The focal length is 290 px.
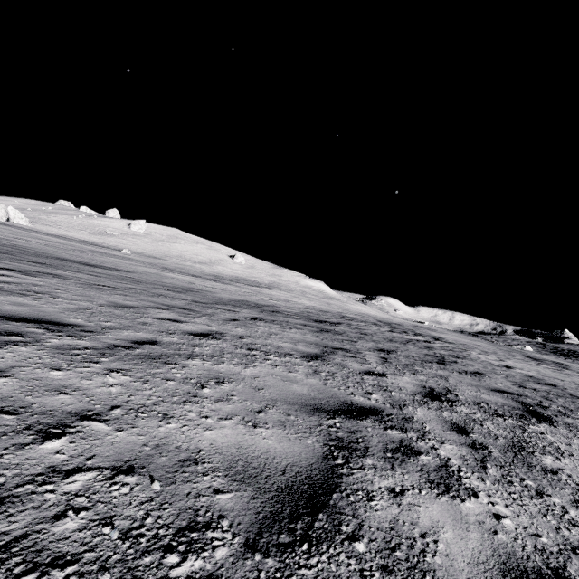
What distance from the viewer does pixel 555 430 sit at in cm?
452

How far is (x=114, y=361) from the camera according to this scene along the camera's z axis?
2.97 m

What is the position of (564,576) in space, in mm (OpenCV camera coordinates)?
(1450, 1517, 1529)

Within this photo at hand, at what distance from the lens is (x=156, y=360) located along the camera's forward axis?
3307 mm

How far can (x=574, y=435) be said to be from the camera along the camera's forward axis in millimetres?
4477

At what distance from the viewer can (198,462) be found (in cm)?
173

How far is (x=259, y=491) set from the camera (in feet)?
5.30

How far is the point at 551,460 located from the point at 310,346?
4.35m

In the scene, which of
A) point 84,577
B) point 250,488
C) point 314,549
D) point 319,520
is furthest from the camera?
point 250,488

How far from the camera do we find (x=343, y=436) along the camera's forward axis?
2.55 metres

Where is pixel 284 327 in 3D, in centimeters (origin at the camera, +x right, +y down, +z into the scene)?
(-15, 117, 883)

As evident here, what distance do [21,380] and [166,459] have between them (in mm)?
1398

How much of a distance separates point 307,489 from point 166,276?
816 inches

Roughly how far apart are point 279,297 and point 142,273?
1477cm

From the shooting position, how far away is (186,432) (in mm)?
2012

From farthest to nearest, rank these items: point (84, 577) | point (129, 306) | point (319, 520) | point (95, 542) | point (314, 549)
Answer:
point (129, 306), point (319, 520), point (314, 549), point (95, 542), point (84, 577)

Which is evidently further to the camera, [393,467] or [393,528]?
[393,467]

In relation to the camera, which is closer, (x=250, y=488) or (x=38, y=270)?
(x=250, y=488)

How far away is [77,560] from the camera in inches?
41.0

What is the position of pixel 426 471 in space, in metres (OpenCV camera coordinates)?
(1.08, 1.44, 2.28)

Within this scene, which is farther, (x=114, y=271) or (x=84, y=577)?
(x=114, y=271)

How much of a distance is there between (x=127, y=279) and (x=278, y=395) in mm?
11515

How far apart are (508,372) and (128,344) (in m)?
13.6
